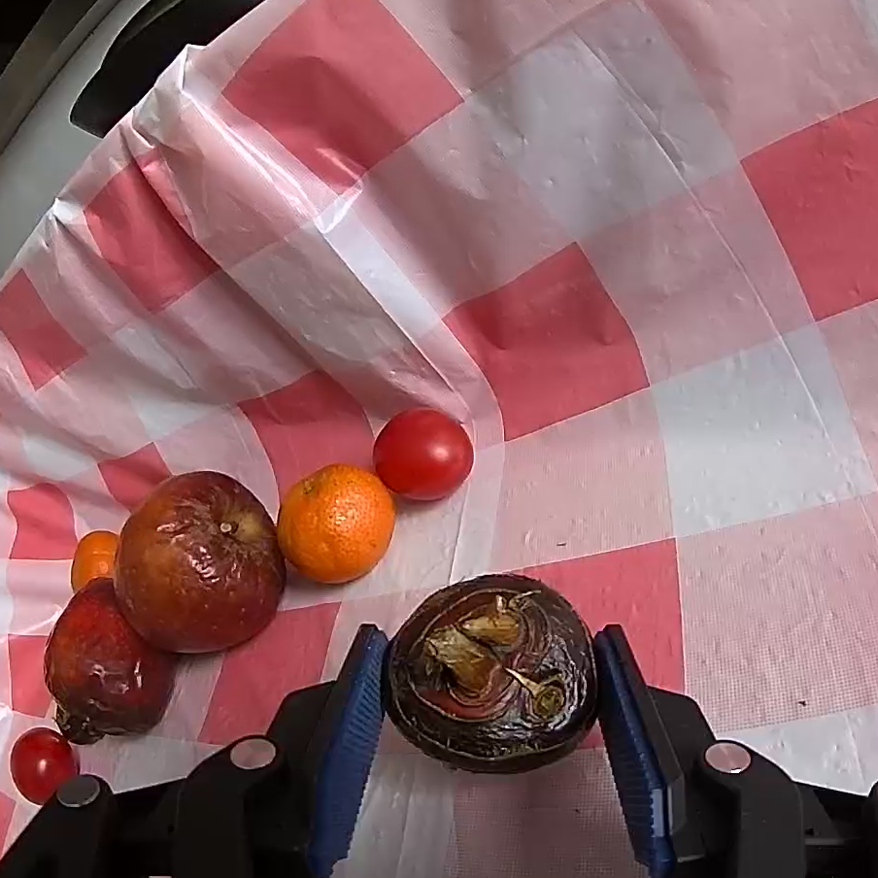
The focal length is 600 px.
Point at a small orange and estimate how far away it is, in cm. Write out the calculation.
Pixel: (338, 514)
Edges: (320, 581), (351, 465)
Span in pixels = √((351 - 320)² + (581 - 465)²) = 120 px
Physical span ≈ 4.0 cm
Distance = focal length · physical span / span in pixels = 600 · 4.0 / 120 = 20.0 cm
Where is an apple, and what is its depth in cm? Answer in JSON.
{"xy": [197, 562], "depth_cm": 17.8}
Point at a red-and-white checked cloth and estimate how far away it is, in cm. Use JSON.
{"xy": [807, 216], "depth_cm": 14.2}
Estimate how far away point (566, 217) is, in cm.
16.2
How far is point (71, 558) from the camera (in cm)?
30.7
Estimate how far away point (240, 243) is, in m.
0.172
